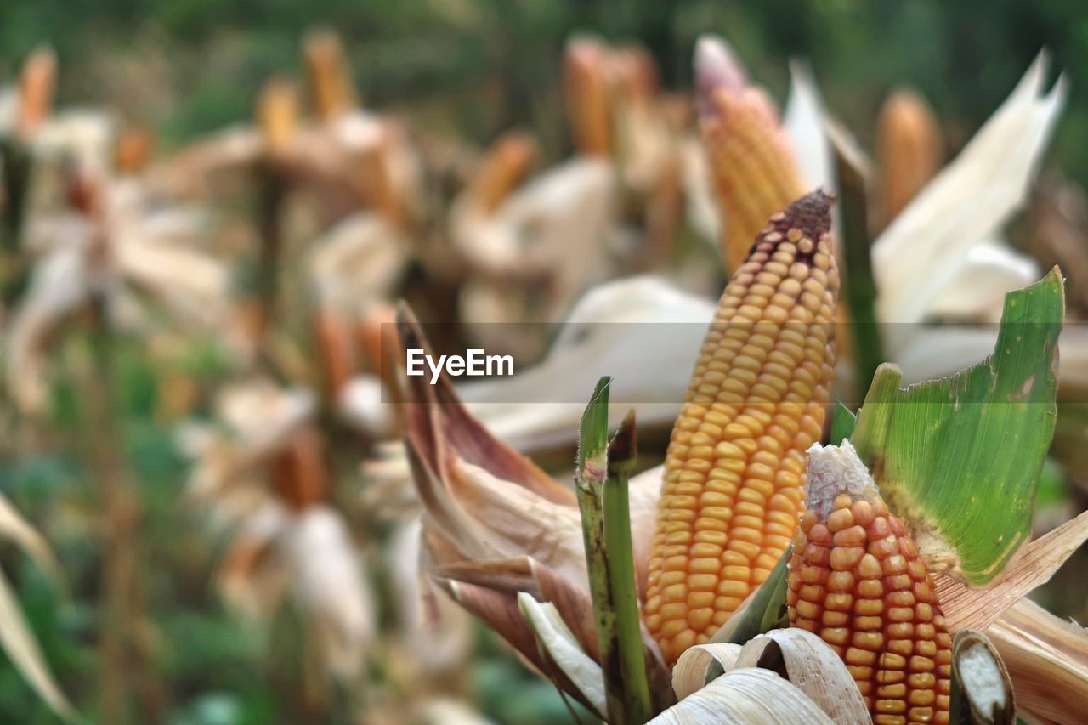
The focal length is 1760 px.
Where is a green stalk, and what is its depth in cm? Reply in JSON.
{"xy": [597, 543], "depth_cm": 54.0}
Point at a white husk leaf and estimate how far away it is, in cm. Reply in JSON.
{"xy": [964, 201], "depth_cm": 81.8}
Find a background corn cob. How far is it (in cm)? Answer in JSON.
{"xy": [746, 430], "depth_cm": 57.3}
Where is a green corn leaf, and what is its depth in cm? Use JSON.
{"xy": [971, 440], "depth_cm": 51.9}
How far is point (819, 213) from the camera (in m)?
0.579
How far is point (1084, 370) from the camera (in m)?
0.792
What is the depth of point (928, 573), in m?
0.534
